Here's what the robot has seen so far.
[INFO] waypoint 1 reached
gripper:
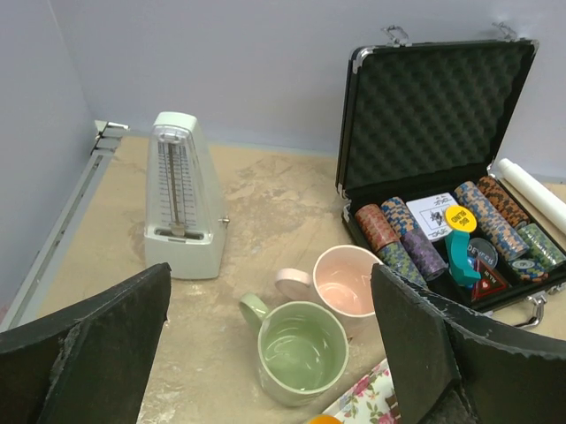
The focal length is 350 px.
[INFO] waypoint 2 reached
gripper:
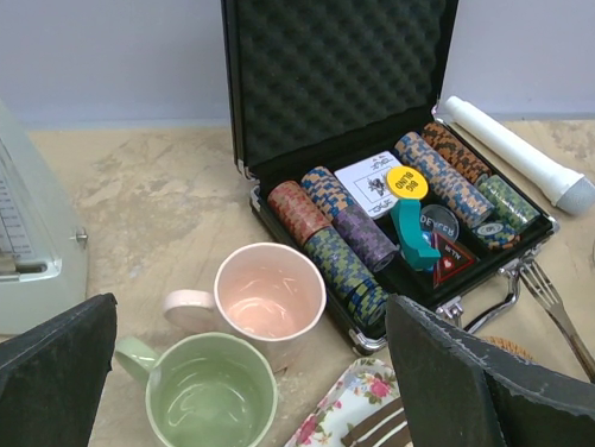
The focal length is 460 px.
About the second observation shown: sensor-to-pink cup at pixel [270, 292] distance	16.8 inches
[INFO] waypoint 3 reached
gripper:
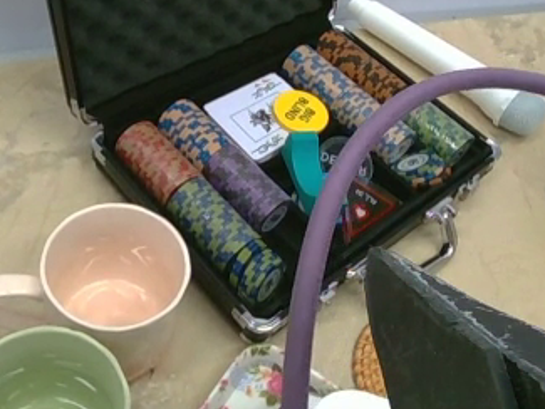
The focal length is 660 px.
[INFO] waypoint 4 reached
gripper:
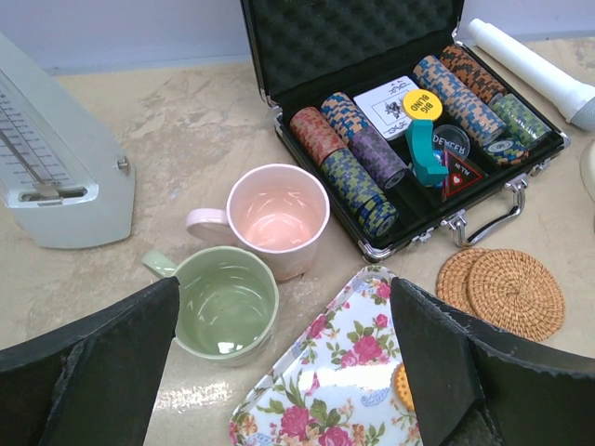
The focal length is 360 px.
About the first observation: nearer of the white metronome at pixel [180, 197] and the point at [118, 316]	The point at [118, 316]
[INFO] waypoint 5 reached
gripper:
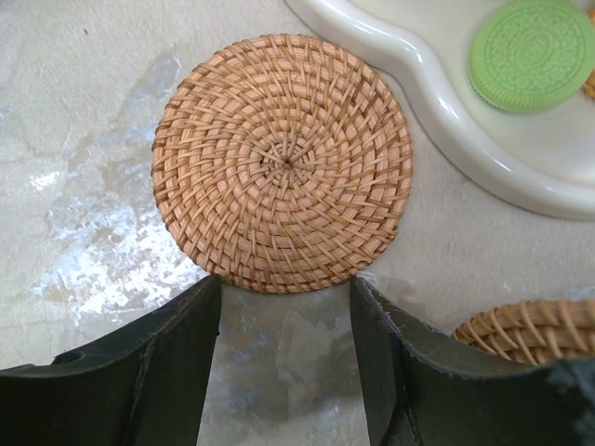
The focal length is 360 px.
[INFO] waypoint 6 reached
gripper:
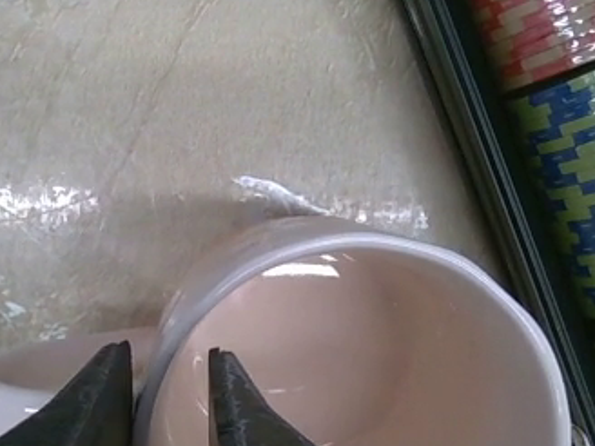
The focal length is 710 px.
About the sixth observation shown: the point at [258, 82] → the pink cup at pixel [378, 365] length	3.7 inches
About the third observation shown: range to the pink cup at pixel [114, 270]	17.6 inches
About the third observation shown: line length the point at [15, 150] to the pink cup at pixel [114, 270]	6.2 inches
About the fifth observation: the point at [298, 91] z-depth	5.8 inches
